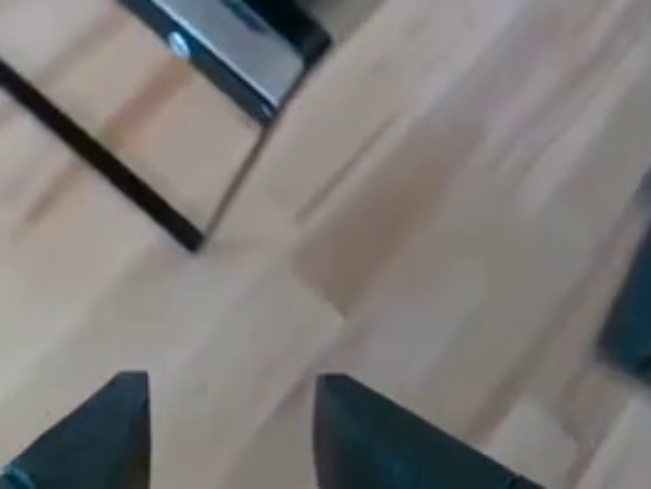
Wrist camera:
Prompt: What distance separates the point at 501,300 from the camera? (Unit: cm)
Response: around 41.7 centimetres

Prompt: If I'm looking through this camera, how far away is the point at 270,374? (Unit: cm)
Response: around 35.9 centimetres

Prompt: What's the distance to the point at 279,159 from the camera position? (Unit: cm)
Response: around 40.2 centimetres

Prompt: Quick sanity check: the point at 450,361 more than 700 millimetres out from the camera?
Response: nope

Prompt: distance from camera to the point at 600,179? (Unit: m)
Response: around 0.468 metres

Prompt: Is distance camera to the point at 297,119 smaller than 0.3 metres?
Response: nope

